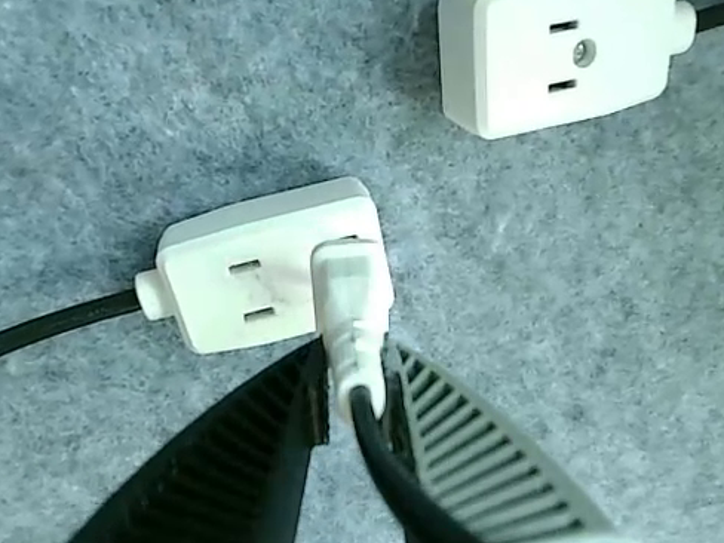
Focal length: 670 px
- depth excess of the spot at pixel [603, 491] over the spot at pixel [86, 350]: 2.4 in
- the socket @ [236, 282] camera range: 5.8 in
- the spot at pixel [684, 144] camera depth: 7.1 in
